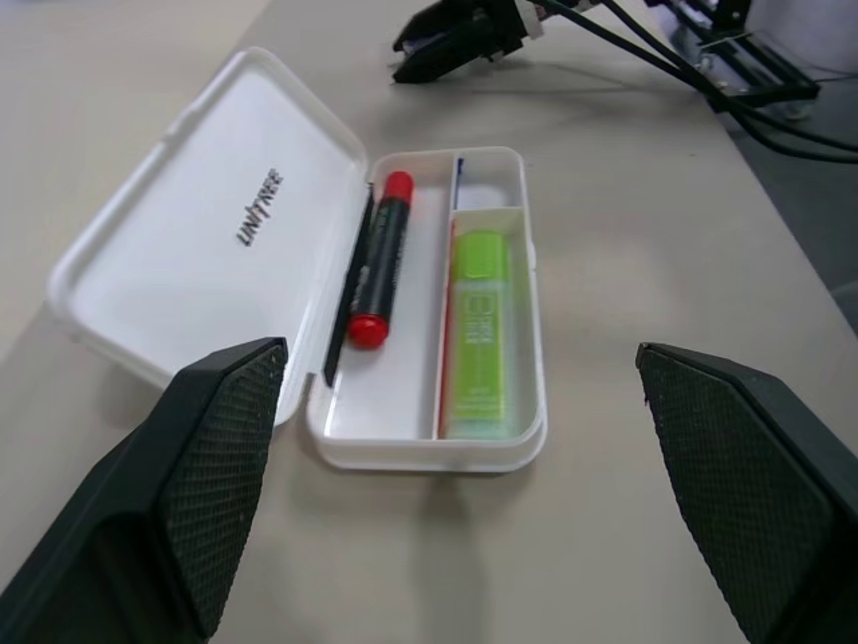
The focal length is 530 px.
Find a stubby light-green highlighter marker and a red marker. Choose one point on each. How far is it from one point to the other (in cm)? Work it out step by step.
Stubby light-green highlighter marker: at (477, 396), depth ≈ 19.9 cm
Red marker: at (377, 285), depth ≈ 23.4 cm
Difference in the image plane ≈ 6.0 cm
Depth difference = 23.4 - 19.9 = 3.5 cm
Total distance = sqrt(difference in the image plane^2 + depth difference^2) = sqrt(6.0^2 + 3.5^2) = 6.9 cm
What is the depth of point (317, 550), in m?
0.175
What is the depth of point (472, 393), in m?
0.201
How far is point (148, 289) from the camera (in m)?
0.170
